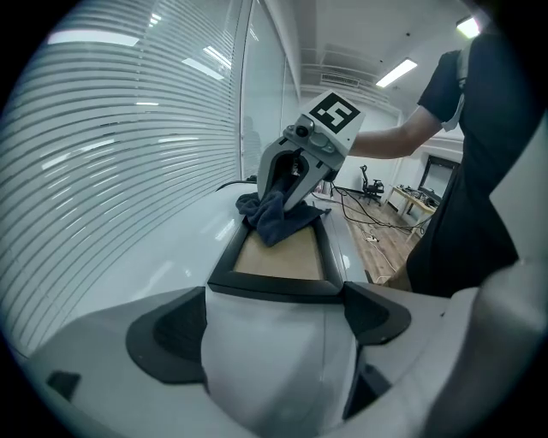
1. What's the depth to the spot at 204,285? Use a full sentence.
The distance between the camera and the spot at 204,285 comes out to 106 mm.
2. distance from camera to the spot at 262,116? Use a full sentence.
The estimated depth of the spot at 262,116 from the camera is 856 mm.
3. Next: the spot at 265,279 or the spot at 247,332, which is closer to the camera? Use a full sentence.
Of the spot at 247,332 and the spot at 265,279, the one nearer the lens is the spot at 247,332.
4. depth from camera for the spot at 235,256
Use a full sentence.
Measured from the camera, the spot at 235,256 is 128 mm away.
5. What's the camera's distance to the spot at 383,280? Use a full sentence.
From where the picture was taken, the spot at 383,280 is about 1186 mm away.
